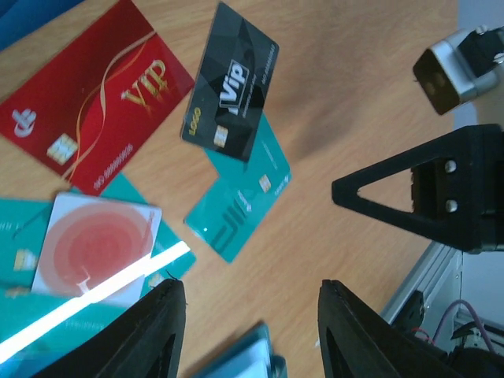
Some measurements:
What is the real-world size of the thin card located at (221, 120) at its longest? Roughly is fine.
85mm
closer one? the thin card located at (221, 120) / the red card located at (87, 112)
the red card
